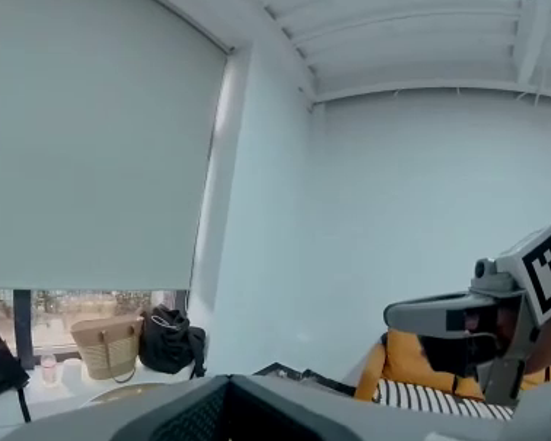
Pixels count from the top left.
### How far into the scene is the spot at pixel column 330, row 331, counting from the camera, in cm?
181.4cm

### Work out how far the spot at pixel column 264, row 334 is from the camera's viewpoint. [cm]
161.3cm

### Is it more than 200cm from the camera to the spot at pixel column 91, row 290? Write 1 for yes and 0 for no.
0

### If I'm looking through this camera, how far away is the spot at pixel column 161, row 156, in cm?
111.9cm

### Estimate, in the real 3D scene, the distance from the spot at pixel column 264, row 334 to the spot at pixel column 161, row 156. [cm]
147.8cm

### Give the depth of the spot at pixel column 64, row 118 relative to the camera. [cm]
68.4cm

